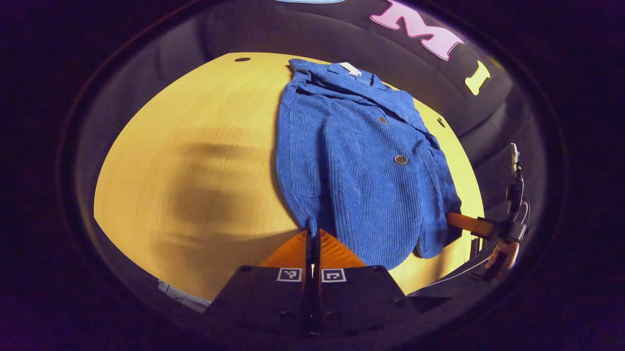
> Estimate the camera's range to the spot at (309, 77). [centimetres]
Around 28.0 centimetres.
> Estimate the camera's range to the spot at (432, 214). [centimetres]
Around 19.0 centimetres.
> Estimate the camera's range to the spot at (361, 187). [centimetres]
Around 17.9 centimetres.
